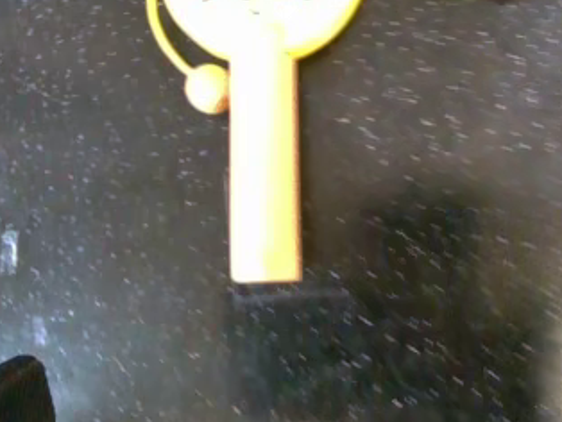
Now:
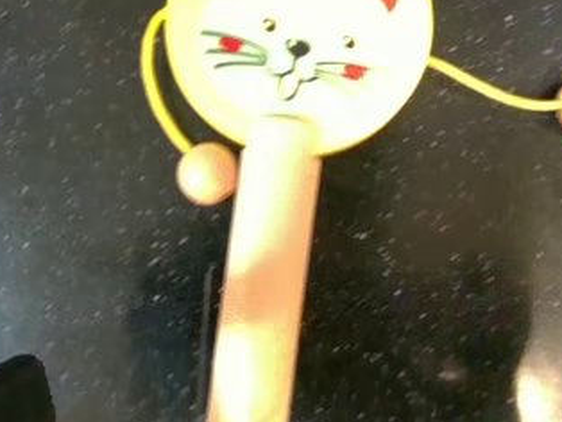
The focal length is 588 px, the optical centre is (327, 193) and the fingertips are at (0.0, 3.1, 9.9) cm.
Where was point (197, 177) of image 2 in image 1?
[202, 93]
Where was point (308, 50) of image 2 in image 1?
out of view
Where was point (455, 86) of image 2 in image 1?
out of view
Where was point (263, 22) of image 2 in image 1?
out of view
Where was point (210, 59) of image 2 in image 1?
out of view
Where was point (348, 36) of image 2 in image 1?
out of view
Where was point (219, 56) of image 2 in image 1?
out of view
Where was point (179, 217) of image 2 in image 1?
[197, 134]
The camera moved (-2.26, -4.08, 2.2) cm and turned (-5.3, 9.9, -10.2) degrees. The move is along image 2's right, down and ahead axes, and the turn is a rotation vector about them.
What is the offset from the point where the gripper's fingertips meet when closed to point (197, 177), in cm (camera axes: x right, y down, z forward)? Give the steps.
Match in image 1: (202, 93)
Lens distortion: small
Without the rotation = (202, 93) rotated by (5.3, -9.9, 10.2) degrees = (114, -2)
Disparity in y = -2 - 177 = -179 px
Pixels from centre = -2 - 193 = -195 px
Depth = (focal length × move down - pixels from centre × move ahead) / disparity = (588 × (-4.08) - (-195) × 2.2) / (-179) = (-2399.04 - (-429)) / (-179) = -1970.04 / (-179) = 11.0 cm
Right of the camera = (x - centre x) × depth / focal length = (197 - 327) × 11.0 / 588 = -2.4 cm
Down from the camera = (y - centre y) × depth / focal length = (177 - 193) × 11.0 / 588 = -0.3 cm
Offset = (right, down, depth) - fingertips = (-2.4, -0.3, 11.0) - (0.0, 3.1, 9.9) = (-2.4, -3.4, 1.1) cm
Would closing now pinch that exact spot? no
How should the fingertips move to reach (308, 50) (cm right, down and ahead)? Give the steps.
Match in image 1: out of view, so can't triangulate
Estimated depth ≈ 10.2 cm
Right of the camera = (x - centre x) × depth / focal length = (308 - 327) × 10.2 / 588 = -0.3 cm
Down from the camera = (y - centre y) × depth / focal length = (50 - 193) × 10.2 / 588 = -2.5 cm
Offset = (right, down, depth) - fingertips = (-0.3, -2.5, 10.2) - (0.0, 3.1, 9.9) = (-0.3, -5.6, 0.3) cm
Would closing now pinch that exact spot? no
